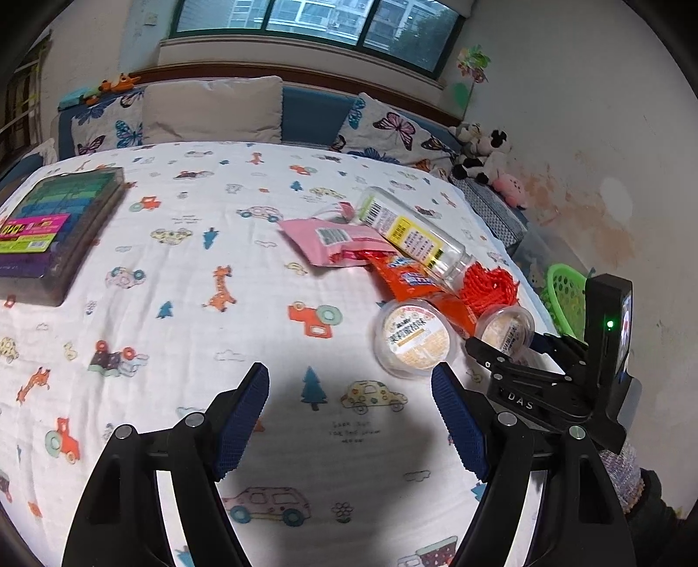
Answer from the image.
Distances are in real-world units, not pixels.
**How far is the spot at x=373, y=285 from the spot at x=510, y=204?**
Straight line: 1.185 metres.

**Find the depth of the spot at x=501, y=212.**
The spot at x=501, y=212 sits about 1.025 metres away.

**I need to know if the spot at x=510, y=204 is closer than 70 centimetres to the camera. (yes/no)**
No

